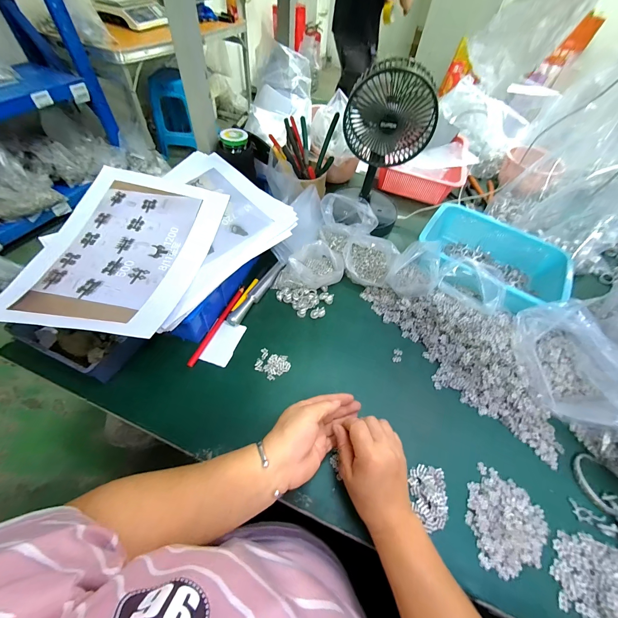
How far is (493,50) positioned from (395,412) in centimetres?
44.8

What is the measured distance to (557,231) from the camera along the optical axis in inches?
26.11

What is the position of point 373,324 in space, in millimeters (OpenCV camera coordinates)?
(113, 28, 487)

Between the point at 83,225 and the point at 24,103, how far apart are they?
1.60 meters

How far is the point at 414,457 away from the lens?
0.37m

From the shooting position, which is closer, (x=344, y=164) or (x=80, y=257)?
(x=80, y=257)

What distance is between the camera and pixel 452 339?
1.483 ft

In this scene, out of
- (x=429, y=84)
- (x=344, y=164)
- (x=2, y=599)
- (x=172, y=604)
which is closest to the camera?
(x=2, y=599)

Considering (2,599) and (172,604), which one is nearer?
(2,599)

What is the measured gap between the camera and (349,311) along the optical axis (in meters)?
0.50

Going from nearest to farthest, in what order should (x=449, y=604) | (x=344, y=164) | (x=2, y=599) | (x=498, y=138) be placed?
(x=2, y=599) → (x=449, y=604) → (x=344, y=164) → (x=498, y=138)

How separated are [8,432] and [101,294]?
3.880 ft

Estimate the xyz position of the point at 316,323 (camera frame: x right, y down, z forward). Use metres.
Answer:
(0.013, 0.025, 0.475)

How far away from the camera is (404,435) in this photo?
38.4 cm

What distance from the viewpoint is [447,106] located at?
0.84m

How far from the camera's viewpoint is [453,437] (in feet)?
1.27

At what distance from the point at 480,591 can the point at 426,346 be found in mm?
293

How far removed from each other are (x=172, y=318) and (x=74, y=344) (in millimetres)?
142

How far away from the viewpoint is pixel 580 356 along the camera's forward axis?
0.43 metres

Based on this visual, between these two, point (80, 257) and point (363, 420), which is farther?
point (80, 257)

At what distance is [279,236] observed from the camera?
0.46m

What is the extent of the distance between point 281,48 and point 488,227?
60.7cm

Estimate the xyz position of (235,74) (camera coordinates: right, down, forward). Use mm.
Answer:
(-551, -1766, 2078)
